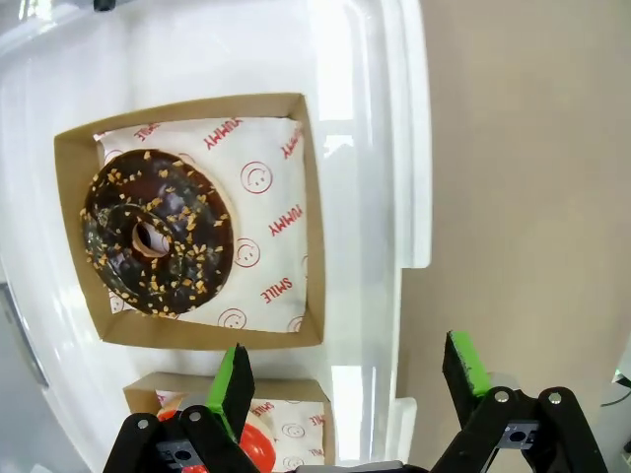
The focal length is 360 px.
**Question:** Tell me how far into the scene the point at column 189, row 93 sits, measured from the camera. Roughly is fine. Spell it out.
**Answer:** Seven inches

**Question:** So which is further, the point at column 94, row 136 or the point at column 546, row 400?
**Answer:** The point at column 94, row 136

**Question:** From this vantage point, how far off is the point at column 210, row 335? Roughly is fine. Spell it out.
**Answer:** Eight inches

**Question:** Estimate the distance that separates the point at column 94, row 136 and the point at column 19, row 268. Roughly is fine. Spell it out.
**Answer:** Five inches

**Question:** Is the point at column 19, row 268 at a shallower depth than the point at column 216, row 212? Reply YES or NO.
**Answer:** NO

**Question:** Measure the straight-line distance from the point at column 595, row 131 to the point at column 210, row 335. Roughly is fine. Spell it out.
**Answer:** Twelve inches

